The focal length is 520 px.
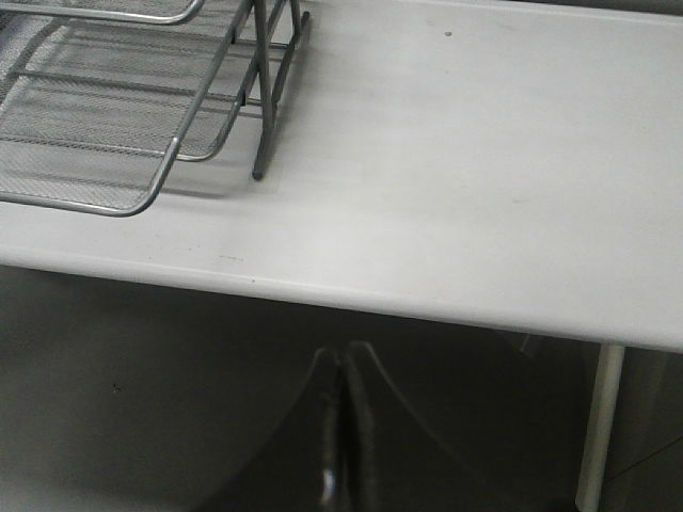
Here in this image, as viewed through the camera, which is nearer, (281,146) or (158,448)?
(281,146)

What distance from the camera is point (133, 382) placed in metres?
1.16

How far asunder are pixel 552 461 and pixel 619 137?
677 millimetres

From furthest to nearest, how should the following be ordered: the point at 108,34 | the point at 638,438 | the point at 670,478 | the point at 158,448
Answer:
the point at 158,448 → the point at 638,438 → the point at 670,478 → the point at 108,34

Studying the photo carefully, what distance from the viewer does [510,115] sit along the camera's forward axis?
56.0 cm

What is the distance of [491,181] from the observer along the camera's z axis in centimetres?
50.2

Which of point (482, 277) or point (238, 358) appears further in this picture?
point (238, 358)

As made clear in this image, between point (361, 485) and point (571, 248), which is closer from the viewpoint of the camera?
point (361, 485)

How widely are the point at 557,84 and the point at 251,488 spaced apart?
62.1 cm

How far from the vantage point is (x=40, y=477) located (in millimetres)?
1048

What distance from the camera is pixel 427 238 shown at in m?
0.46

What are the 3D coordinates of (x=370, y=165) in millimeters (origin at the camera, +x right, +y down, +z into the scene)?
(32, -76, 512)

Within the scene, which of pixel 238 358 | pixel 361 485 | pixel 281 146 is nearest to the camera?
pixel 361 485

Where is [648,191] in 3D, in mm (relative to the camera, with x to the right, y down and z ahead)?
(291, -49, 497)

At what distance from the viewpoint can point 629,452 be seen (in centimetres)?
80.2

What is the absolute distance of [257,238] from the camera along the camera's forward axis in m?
0.46

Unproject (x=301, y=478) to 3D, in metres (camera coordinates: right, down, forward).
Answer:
(-0.005, 0.030, 0.067)

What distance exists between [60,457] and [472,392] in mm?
838

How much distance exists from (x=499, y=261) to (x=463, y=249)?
3.2cm

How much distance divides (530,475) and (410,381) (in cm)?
26.7

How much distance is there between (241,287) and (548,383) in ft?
2.72

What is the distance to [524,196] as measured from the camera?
0.49m

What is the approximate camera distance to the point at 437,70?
0.60m
